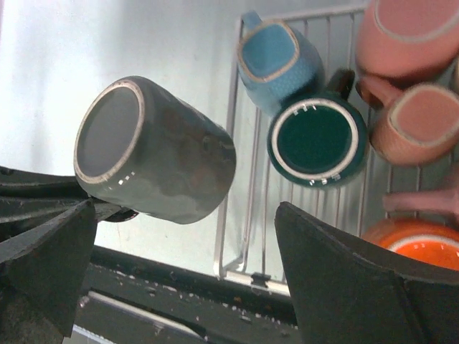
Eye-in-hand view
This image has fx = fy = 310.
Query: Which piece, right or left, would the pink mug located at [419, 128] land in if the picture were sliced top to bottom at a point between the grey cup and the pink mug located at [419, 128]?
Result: right
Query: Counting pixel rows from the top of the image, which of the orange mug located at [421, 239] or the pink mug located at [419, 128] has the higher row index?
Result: the orange mug
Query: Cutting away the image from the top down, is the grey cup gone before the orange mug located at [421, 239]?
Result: yes
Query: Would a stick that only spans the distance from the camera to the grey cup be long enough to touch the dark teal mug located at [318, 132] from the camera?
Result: no
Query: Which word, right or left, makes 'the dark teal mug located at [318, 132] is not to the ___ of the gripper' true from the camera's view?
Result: left
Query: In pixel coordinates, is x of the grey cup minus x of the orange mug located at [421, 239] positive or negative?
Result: negative
